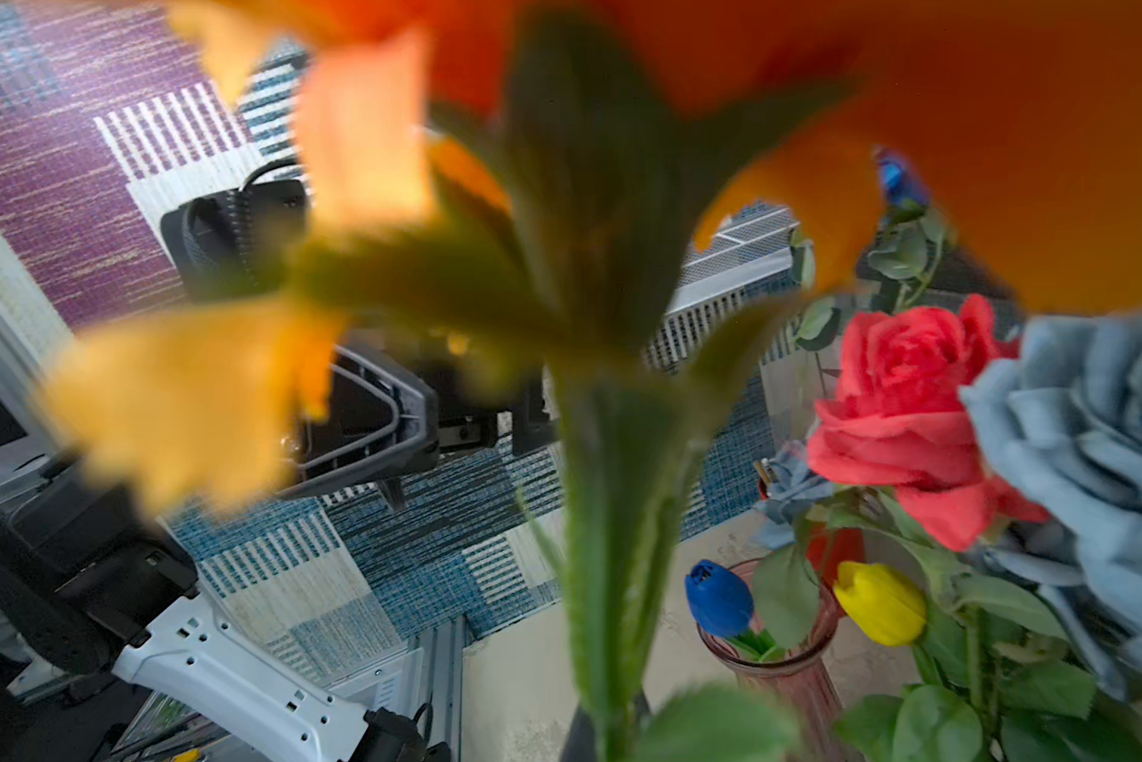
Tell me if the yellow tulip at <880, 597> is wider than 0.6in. Yes.
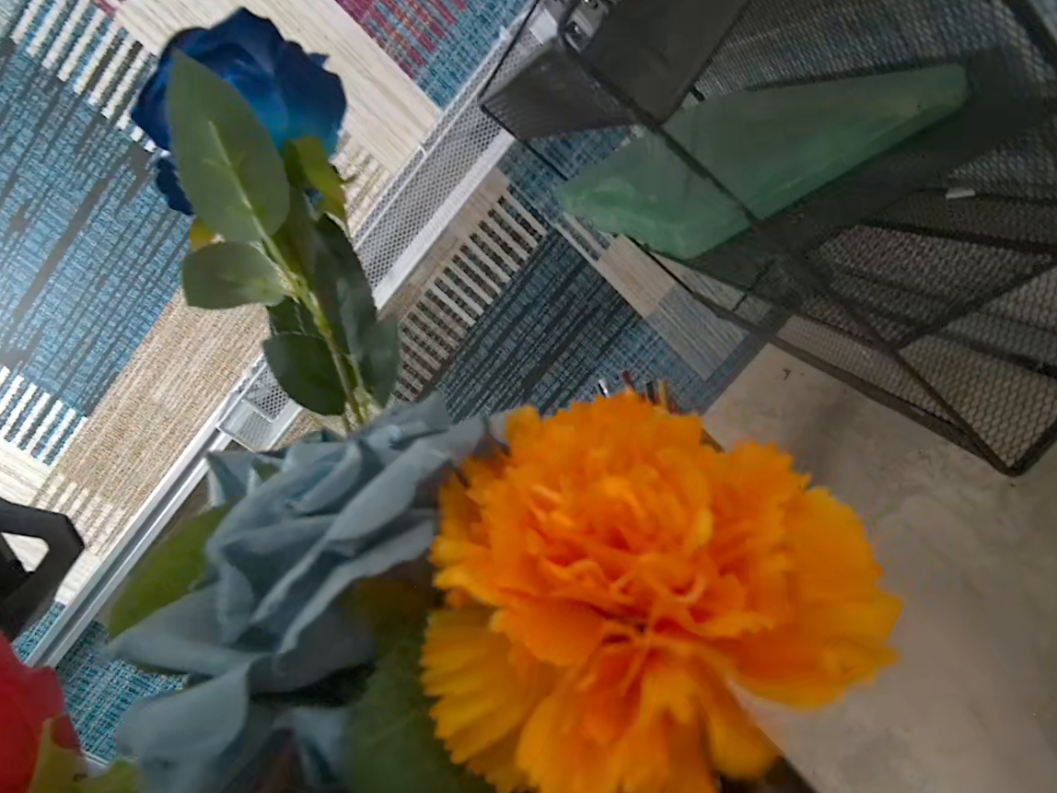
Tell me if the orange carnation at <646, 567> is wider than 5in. No.
